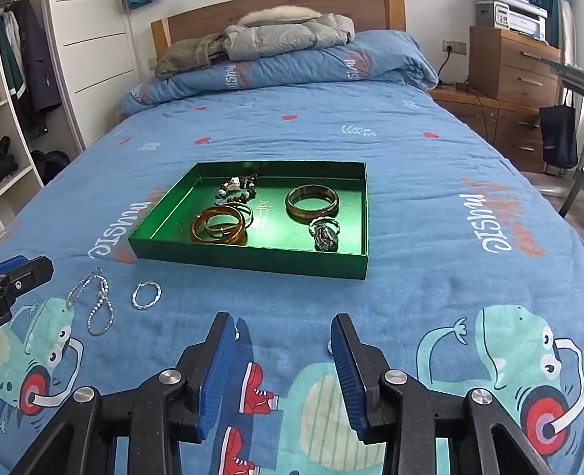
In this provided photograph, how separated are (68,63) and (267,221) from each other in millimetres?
1604

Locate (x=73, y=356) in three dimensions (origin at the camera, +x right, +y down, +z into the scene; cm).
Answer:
(-25.4, 13.9, 25.6)

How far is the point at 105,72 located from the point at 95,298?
1752 mm

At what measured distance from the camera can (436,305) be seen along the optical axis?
10.61 inches

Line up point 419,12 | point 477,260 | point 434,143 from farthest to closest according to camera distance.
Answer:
1. point 419,12
2. point 434,143
3. point 477,260

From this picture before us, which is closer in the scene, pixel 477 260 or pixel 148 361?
pixel 148 361

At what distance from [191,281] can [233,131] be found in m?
0.541

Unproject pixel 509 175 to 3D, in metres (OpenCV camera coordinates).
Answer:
(0.446, -0.128, 0.477)

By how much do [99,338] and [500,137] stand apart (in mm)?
1909

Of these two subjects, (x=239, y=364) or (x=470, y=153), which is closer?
(x=239, y=364)

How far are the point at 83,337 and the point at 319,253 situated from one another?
0.298 meters

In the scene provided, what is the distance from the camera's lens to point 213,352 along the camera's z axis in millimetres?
83

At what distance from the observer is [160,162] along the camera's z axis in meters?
0.633

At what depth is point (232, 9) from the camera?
53.71 inches

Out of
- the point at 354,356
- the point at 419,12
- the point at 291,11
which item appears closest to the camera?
the point at 354,356

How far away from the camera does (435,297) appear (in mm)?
277

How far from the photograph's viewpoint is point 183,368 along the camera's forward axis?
0.074 m

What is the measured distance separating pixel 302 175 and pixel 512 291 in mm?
361

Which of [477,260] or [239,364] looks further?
[477,260]

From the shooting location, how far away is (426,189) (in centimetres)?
44.1

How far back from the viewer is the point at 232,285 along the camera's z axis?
0.317m

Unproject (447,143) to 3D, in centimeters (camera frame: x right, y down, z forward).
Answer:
(36.5, -22.2, 60.3)

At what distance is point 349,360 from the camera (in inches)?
3.22
